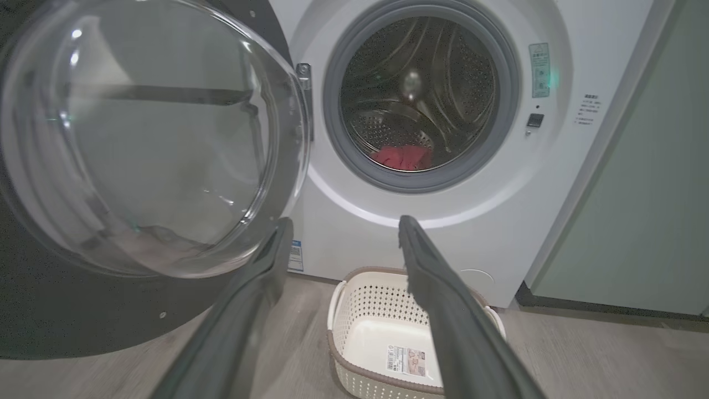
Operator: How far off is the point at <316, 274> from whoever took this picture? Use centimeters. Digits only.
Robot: 73.2
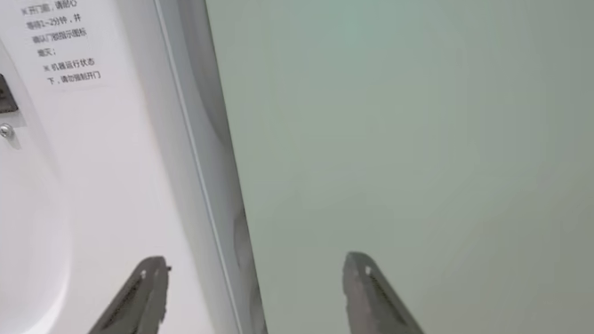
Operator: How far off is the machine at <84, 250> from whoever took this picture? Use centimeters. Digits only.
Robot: 27.1
